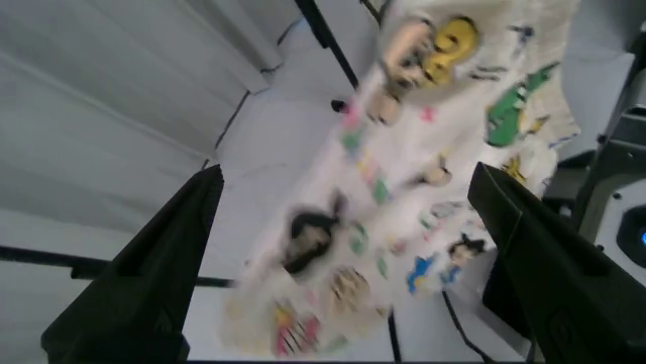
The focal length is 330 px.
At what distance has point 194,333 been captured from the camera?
4.225 feet

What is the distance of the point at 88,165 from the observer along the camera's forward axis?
114.6cm

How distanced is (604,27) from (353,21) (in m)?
0.910

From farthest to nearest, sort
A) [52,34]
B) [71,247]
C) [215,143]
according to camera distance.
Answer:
[215,143]
[71,247]
[52,34]

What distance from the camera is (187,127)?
1387 millimetres

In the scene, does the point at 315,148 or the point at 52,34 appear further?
the point at 315,148

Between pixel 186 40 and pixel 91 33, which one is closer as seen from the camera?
pixel 91 33

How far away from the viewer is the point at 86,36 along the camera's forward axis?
39.15 inches

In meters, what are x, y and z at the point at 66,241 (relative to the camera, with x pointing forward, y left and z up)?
(1.171, 0.916, -0.205)

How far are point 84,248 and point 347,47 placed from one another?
4.420ft

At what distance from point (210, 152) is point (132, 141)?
0.320m

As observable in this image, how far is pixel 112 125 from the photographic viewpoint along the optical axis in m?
1.156

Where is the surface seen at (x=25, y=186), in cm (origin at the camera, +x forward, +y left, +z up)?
(101.4, 92.0, -0.7)

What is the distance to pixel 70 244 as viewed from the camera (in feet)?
3.887

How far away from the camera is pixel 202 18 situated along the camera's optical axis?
1.195m

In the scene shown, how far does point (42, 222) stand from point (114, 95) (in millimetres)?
482

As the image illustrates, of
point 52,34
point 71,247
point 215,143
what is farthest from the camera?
point 215,143

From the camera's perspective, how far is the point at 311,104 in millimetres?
1436

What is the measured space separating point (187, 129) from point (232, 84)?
12.08 inches

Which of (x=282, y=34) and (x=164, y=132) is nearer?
(x=164, y=132)

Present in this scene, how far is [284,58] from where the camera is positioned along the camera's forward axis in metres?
1.588

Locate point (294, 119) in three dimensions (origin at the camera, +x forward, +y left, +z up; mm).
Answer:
(1443, 117, 281)

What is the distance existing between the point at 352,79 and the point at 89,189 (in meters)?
1.015
